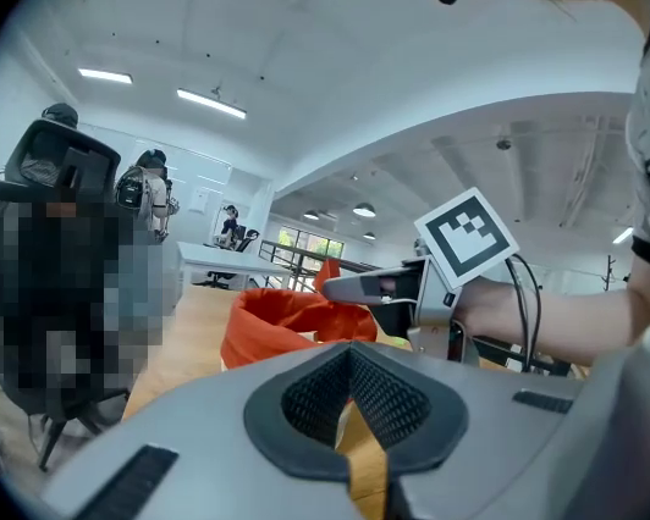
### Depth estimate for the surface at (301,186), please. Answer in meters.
3.239 m.

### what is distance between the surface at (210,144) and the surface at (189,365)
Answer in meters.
4.377 m.

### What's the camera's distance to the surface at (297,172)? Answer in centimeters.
314.2 cm.

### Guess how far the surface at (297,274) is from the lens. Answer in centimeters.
247.9 cm.

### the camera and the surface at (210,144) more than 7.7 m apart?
No.

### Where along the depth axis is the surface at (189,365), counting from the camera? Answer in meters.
0.289 m.

